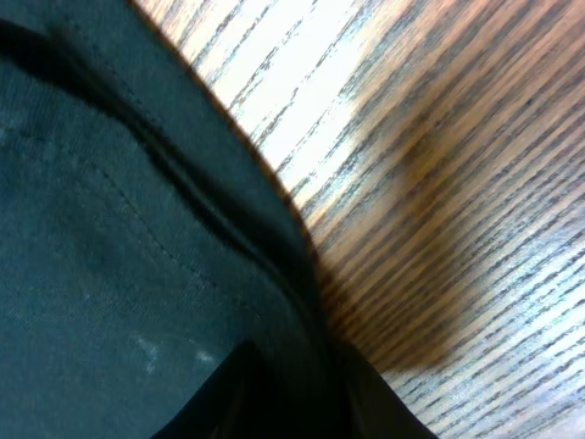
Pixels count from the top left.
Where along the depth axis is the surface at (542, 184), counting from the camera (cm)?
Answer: 7.4cm
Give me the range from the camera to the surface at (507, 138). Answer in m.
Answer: 0.073m
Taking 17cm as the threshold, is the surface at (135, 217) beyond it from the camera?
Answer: no
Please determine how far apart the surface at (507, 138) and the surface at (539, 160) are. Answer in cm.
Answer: 0.7cm
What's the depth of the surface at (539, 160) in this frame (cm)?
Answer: 7.3cm
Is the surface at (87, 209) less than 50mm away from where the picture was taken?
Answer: no
